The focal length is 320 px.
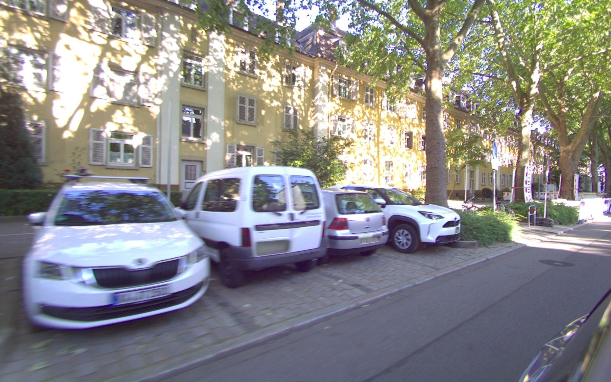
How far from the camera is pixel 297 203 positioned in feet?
19.4

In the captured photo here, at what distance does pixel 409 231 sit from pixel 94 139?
46.0 feet

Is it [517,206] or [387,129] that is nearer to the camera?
[517,206]

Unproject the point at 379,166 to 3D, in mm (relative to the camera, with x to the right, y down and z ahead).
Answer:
(6685, -1692, 27049)

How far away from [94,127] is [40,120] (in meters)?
1.86

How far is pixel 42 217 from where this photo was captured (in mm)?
3824

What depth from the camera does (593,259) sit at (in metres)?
6.96

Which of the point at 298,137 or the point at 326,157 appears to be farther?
the point at 298,137

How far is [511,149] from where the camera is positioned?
47739mm

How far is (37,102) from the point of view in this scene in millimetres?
13001

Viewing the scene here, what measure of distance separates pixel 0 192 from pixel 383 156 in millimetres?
24244

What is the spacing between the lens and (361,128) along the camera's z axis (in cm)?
2541

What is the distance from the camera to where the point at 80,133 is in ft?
45.8

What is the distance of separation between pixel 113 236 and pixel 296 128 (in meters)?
18.9

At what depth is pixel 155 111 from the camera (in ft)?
52.3

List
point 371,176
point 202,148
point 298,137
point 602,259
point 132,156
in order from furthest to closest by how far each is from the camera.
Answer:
point 371,176
point 298,137
point 202,148
point 132,156
point 602,259

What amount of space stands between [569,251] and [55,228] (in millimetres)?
10502

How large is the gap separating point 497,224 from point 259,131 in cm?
1430

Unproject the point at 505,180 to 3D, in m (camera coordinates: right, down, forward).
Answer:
(30.33, -0.90, 46.92)

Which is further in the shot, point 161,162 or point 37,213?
point 161,162

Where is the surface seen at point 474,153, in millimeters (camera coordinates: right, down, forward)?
(16563, -3141, 30206)

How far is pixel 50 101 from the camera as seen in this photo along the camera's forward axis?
522 inches

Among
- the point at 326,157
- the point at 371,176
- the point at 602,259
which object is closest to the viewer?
the point at 602,259
